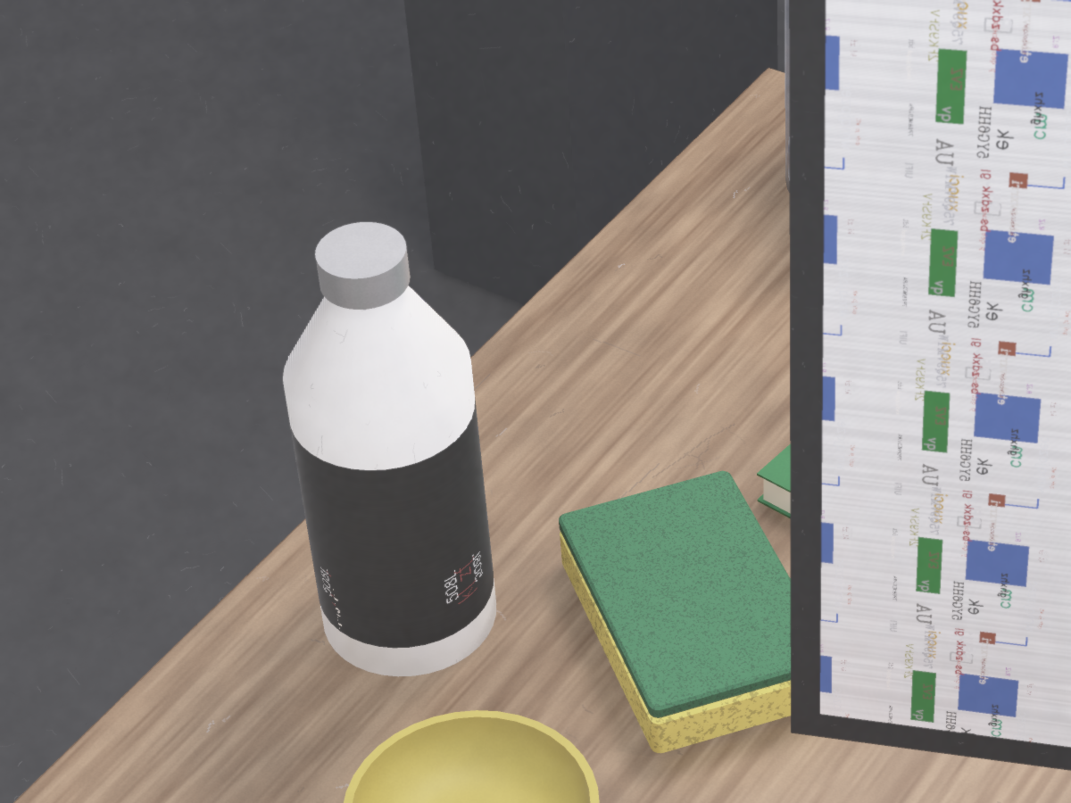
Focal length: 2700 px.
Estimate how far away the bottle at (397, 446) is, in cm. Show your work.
True span ≈ 6.3 cm
Endpoints: (296, 463), (478, 434)
Apparent span = sqrt((478 - 296)^2 + (463 - 434)^2) = 184 px
Distance from the camera = focal length * true span / apparent span = 2700 * 6.3 / 184 = 92.4 cm
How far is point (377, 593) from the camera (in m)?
0.946
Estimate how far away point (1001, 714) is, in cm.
79.2
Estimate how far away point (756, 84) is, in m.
1.237
